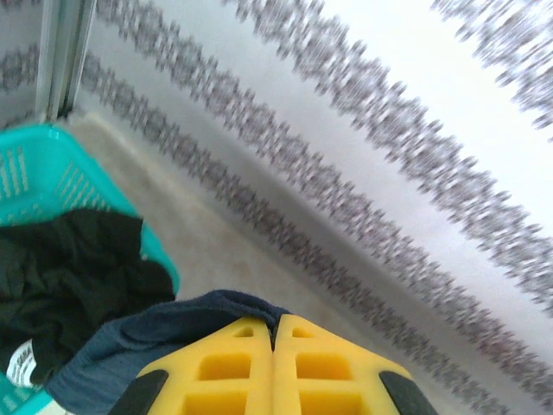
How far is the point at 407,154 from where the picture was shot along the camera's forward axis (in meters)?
0.406

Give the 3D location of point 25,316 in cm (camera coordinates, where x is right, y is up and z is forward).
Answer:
(-22.7, -9.9, 31.1)

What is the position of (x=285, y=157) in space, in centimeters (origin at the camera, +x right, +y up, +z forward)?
(2.1, 7.4, 47.8)

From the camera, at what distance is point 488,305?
509 mm

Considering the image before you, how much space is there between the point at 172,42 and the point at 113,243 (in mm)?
259

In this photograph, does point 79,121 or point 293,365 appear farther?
point 79,121

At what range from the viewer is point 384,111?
1.257 feet

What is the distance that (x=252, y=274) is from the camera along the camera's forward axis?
1.969ft

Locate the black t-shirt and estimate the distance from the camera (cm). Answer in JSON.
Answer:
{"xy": [60, 277], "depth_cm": 32.5}

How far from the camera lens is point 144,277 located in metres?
0.382

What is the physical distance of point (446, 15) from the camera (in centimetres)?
30.6

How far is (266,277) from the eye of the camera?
0.613m

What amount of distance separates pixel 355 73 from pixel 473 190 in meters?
0.198

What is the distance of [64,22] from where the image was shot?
17.25 inches

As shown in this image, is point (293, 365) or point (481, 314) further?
point (481, 314)

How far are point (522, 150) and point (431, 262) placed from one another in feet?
0.667

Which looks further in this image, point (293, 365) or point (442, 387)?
point (442, 387)

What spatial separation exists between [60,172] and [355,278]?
473mm
